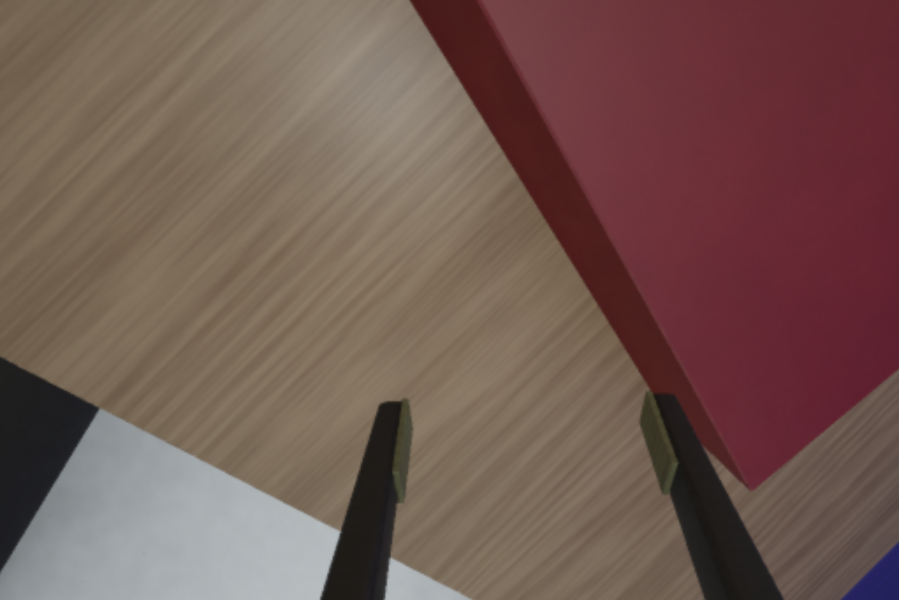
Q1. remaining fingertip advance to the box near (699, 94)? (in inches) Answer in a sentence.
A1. The remaining forward travel before the fingers are even with the box near (699, 94) is 2.2 in.

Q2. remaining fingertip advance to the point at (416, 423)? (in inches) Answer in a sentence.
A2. The remaining forward travel before the fingers are even with the point at (416, 423) is 2.4 in.

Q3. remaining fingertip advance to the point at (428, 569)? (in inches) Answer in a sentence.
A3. The remaining forward travel before the fingers are even with the point at (428, 569) is 1.5 in.

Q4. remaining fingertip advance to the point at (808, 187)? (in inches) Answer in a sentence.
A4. The remaining forward travel before the fingers are even with the point at (808, 187) is 2.4 in.

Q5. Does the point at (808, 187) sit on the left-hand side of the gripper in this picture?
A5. Nope.

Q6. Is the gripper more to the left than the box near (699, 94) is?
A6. Yep.

